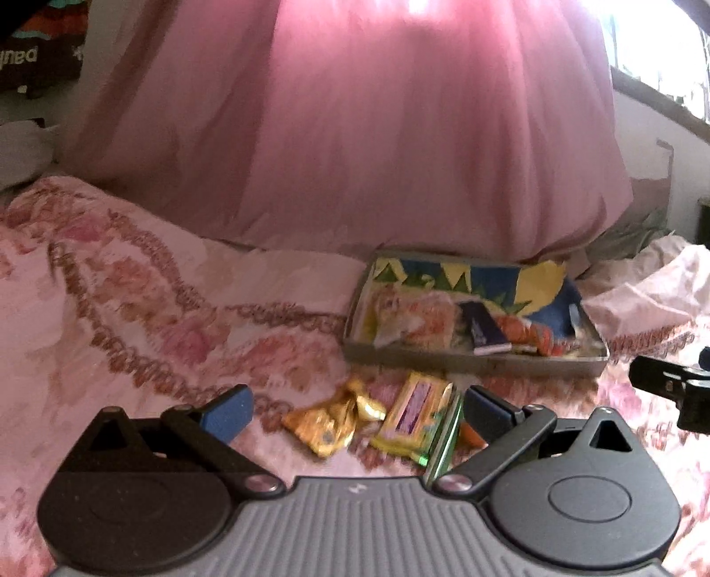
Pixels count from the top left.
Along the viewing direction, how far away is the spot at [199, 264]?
Approximately 521 mm.
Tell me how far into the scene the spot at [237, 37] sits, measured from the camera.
Approximately 556 mm.
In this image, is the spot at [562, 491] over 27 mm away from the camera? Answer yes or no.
Yes.
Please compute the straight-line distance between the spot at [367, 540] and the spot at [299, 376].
Approximately 333 mm.
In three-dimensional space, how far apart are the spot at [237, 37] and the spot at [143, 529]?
Approximately 907 mm.
